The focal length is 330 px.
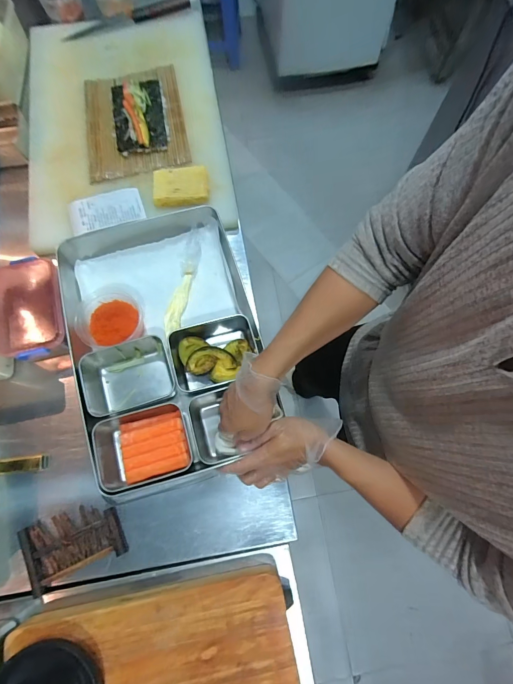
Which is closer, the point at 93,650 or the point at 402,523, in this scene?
the point at 402,523

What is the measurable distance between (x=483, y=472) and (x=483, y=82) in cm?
125.2

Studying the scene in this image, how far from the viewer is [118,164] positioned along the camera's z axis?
69.1 cm

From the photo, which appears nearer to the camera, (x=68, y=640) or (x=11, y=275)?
(x=68, y=640)

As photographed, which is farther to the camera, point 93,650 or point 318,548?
point 318,548

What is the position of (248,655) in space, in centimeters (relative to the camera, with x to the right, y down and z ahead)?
(-1.1, 41.9, 40.6)

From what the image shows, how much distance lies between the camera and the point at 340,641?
3.637 feet

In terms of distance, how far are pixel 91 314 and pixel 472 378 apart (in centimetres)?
55.1

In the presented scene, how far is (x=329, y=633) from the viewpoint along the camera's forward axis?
1118 mm

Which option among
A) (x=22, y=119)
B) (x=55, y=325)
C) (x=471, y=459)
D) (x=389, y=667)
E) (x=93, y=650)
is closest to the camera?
(x=471, y=459)

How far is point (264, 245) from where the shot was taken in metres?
1.658

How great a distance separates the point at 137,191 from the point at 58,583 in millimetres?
689

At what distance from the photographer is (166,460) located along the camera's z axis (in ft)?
1.610

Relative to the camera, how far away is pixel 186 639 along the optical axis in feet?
1.346

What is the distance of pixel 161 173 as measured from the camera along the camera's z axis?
66.4 centimetres

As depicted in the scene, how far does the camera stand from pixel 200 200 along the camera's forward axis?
0.657 m

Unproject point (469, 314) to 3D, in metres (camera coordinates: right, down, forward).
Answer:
(0.163, -0.020, 0.255)

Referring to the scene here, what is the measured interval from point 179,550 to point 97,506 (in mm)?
145

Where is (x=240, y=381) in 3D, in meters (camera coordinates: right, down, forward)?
(-0.021, 0.054, 0.433)

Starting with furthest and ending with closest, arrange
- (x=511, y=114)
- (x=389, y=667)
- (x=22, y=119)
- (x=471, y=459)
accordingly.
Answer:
(x=389, y=667), (x=22, y=119), (x=471, y=459), (x=511, y=114)

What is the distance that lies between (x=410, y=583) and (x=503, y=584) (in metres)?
1.179

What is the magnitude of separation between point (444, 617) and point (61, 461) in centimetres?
141.5

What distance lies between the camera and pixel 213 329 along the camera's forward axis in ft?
1.893
